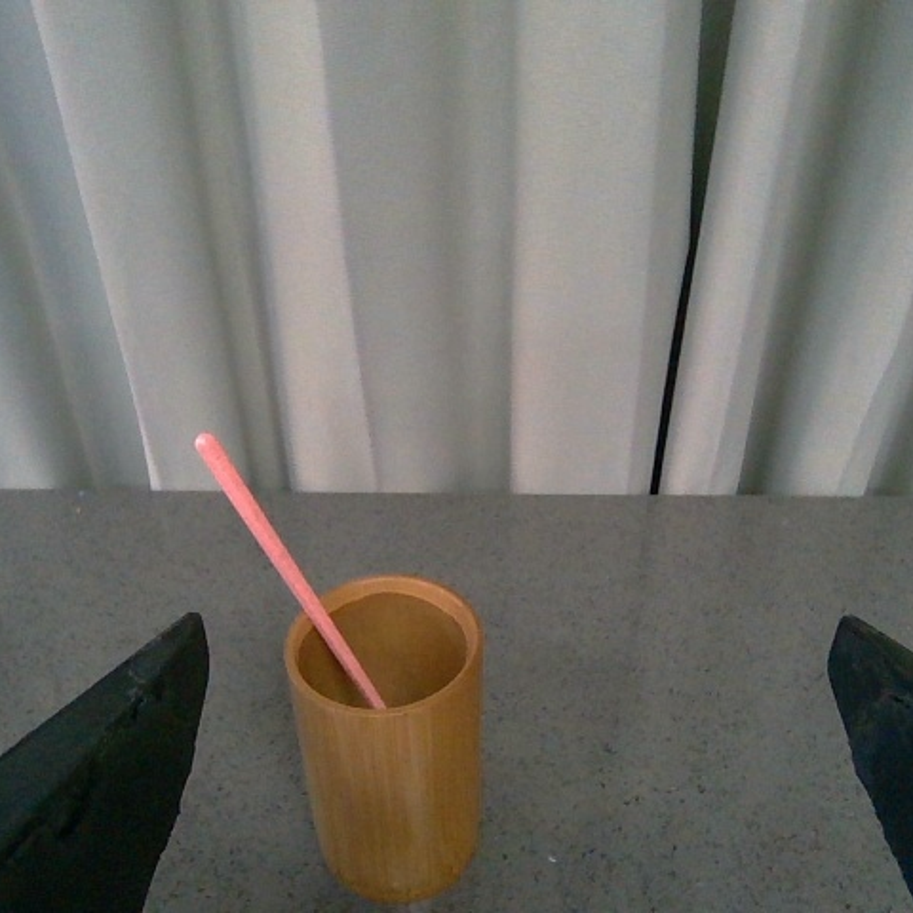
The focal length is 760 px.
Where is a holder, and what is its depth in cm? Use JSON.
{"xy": [383, 740], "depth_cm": 28.2}
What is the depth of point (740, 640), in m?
0.488
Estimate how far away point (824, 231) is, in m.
0.560
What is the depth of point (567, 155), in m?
0.503
